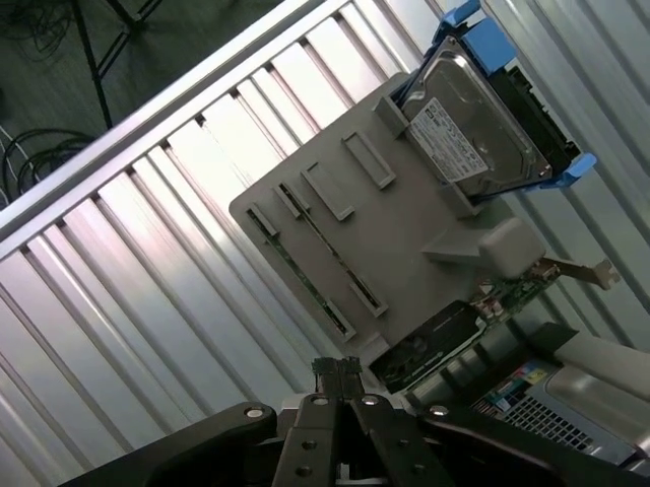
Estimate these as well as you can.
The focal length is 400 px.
| the holder at 406,233 camera depth (centimetres) | 36.6 |
| the point at 371,414 camera depth (centimetres) | 10.3 |
| the point at 442,22 camera depth (centimetres) | 22.1 |
| the point at 297,317 camera depth (centimetres) | 37.2 |
